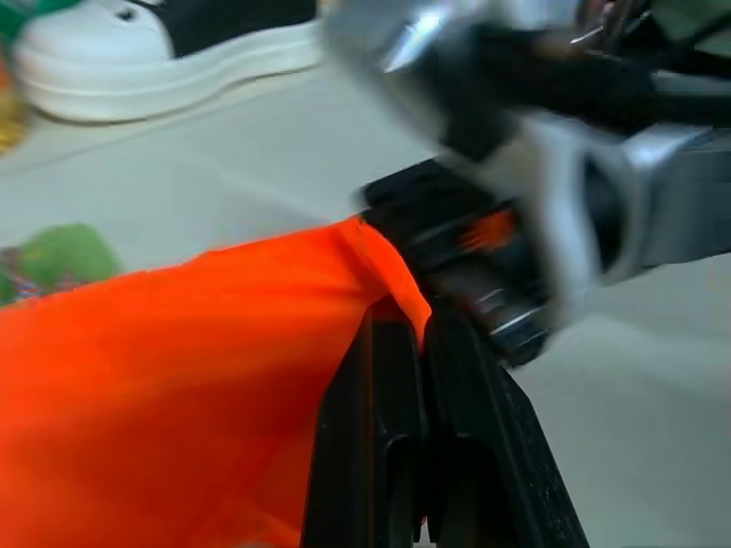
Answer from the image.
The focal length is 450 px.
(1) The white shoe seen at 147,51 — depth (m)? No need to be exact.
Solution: 0.32 meters
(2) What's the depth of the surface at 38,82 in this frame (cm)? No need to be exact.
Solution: 31 centimeters
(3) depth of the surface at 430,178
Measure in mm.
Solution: 124 millimeters
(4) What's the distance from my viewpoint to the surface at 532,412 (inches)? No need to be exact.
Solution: 3 inches
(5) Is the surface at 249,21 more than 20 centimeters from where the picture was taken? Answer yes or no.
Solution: yes
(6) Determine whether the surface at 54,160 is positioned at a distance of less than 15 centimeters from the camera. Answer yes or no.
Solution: no
